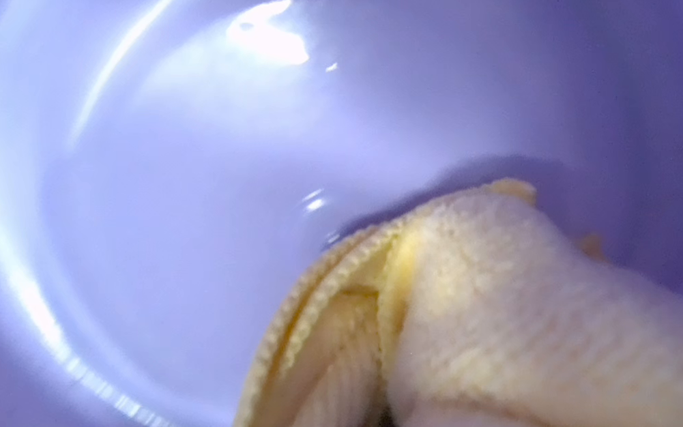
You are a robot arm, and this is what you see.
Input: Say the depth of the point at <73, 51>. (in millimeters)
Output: 108 millimeters
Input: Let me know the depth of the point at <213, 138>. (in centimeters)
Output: 10.7 centimeters
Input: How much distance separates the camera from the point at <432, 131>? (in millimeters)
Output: 98 millimeters
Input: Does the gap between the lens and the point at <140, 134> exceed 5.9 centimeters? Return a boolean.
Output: true
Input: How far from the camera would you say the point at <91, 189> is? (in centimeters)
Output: 11.5 centimeters
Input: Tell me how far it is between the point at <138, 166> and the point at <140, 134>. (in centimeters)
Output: 0.7 centimeters
